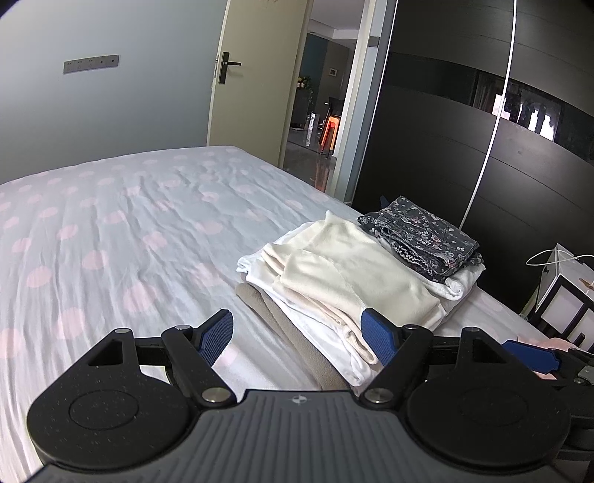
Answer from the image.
**Question:** Distance, the white garment seen at [256, 266] to the folded floral garment seen at [423, 232]?
**Answer:** 0.4 m

**Question:** At what distance from the camera does the folded floral garment seen at [423, 232] appear?
**Answer:** 0.6 m

**Question:** Straight-line distance, the dark wardrobe seen at [464, 130] to pixel [398, 46]?
**Answer:** 0.7 m

**Question:** I need to know if the white garment seen at [256, 266] is closer than 0.29 m to the camera.
**Answer:** No

